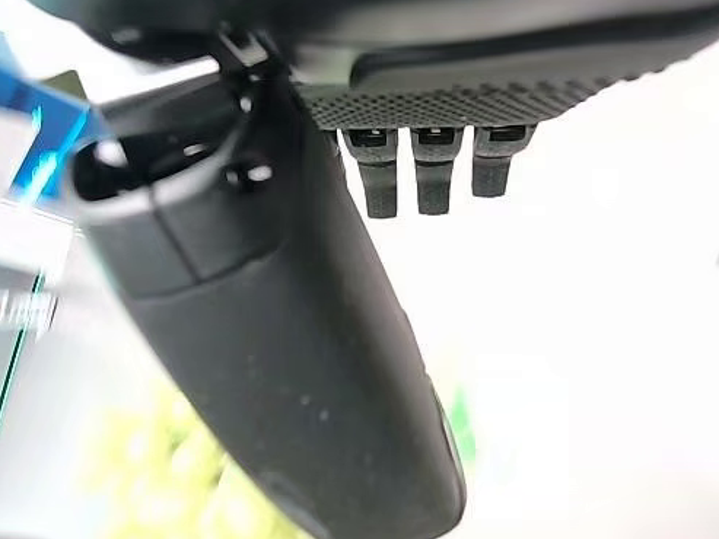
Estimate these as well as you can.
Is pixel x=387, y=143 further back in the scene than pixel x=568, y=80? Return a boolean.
true
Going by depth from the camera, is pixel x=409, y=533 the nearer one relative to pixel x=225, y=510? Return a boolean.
true
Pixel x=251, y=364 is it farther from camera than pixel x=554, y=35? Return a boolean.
true
